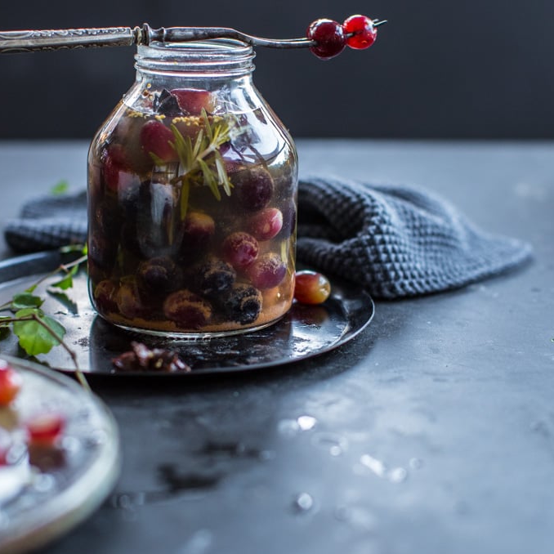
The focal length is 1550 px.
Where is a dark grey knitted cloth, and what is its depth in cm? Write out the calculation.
Pixel: (337, 237)
Edge pixels: (12, 221), (530, 248)
Apparent span = sqrt((530 - 12)**2 + (248 - 221)**2) = 519 px
True span ~ 29.9 cm
Distance from the camera = focal length * true span / apparent span = 1550 * 29.9 / 519 = 89.3 cm
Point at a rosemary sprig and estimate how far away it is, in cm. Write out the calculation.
Pixel: (203, 158)
Edge pixels: (184, 217), (206, 111)
Apparent span = sqrt((206 - 184)**2 + (217 - 111)**2) = 108 px
True span ~ 5.0 cm
Distance from the camera = focal length * true span / apparent span = 1550 * 5.0 / 108 = 71.8 cm
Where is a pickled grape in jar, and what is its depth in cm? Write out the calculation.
Pixel: (191, 199)
Edge pixels: (191, 335), (194, 43)
Apparent span = sqrt((194 - 191)**2 + (335 - 43)**2) = 292 px
True span ~ 13.8 cm
Distance from the camera = focal length * true span / apparent span = 1550 * 13.8 / 292 = 73.3 cm
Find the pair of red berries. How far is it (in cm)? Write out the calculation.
Pixel: (341, 34)
Edge pixels: (307, 37), (375, 29)
Apparent span = sqrt((375 - 307)**2 + (37 - 29)**2) = 68 px
True span ~ 3.4 cm
Distance from the camera = focal length * true span / apparent span = 1550 * 3.4 / 68 = 77.5 cm
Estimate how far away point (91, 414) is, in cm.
62.2
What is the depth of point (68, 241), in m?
0.91
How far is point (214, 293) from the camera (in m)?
0.73
